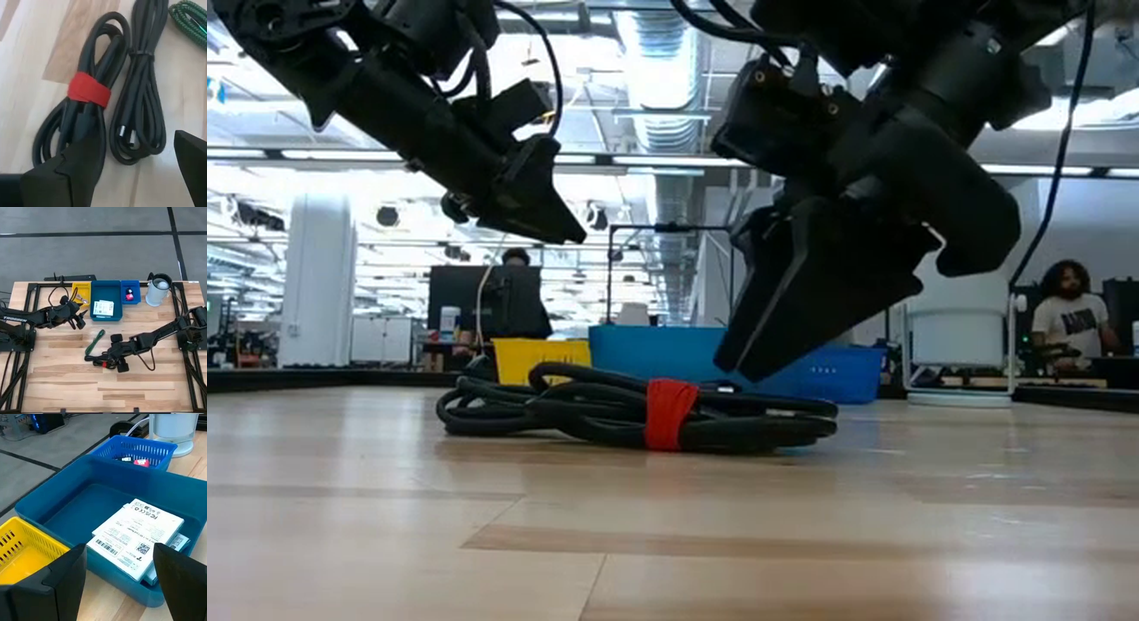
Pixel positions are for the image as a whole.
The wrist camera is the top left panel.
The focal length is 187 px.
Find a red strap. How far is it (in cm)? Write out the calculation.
Location: (89, 89)
Opposite edges: (69, 83), (109, 96)
Span in pixels = sqrt((109 - 69)^2 + (96 - 83)^2) = 42 px
True span: about 2.8 cm
Depth = focal length * true span / span in pixels = 187 * 2.8 / 42 = 12.5 cm
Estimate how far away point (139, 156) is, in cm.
12.9
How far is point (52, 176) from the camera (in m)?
0.056
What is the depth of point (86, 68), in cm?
13.1
